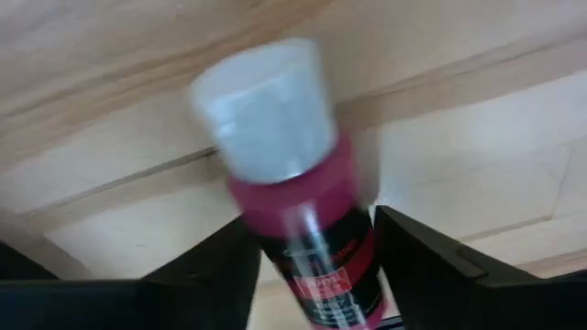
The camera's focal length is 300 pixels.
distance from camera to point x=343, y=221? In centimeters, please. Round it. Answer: About 8 centimeters.
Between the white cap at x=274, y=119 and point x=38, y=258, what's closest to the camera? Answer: The white cap at x=274, y=119.
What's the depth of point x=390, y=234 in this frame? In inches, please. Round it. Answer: About 4 inches.
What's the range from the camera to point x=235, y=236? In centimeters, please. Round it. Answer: About 8 centimeters.
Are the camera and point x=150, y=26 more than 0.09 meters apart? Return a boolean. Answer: False
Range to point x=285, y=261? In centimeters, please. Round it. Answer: About 8 centimeters.
